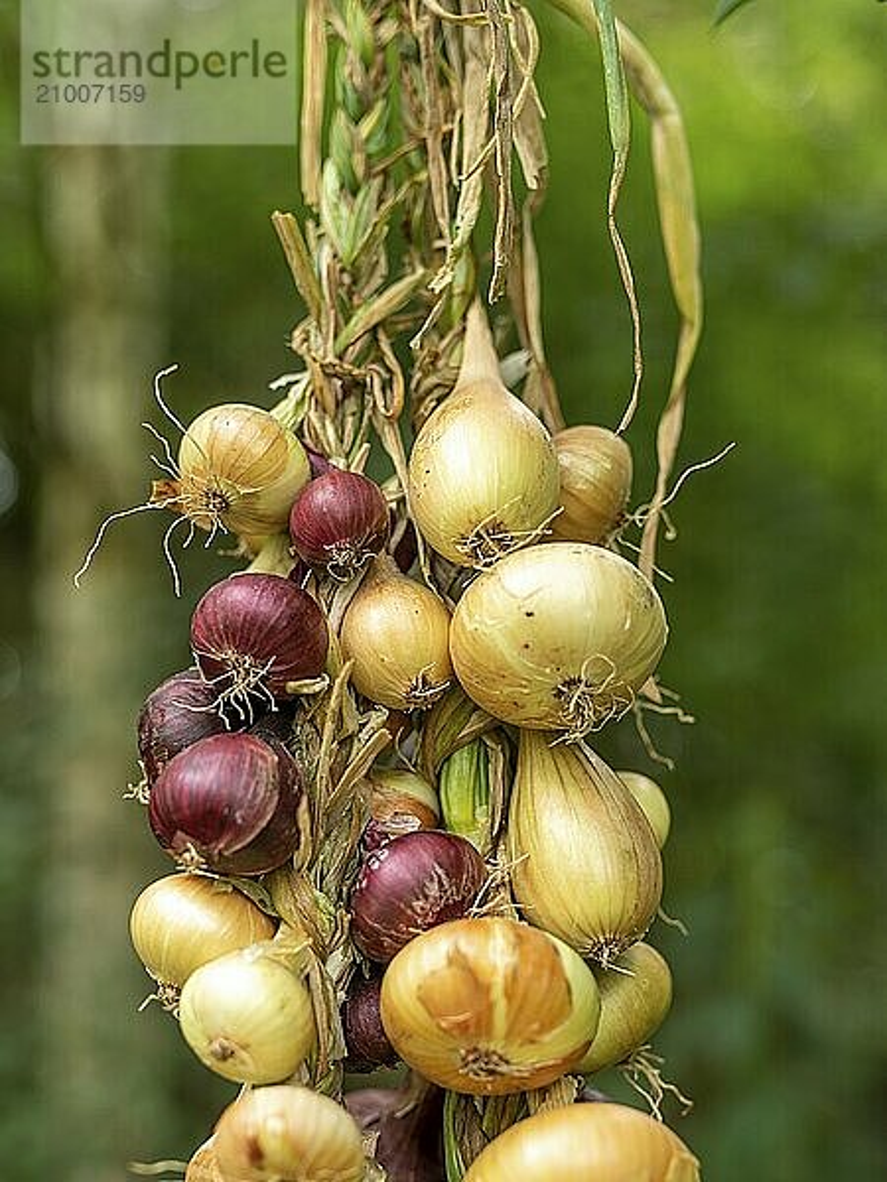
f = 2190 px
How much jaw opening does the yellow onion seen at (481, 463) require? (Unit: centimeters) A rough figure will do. 6 centimeters
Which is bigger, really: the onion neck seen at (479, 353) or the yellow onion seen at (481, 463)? the yellow onion
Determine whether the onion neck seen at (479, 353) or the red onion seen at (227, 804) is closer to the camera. the red onion
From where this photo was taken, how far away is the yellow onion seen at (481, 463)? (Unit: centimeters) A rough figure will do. 87 centimeters
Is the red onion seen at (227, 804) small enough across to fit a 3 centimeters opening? no
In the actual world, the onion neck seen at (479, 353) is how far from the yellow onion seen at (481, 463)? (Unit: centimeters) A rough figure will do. 10 centimeters
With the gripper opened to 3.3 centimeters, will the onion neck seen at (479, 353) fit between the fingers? yes
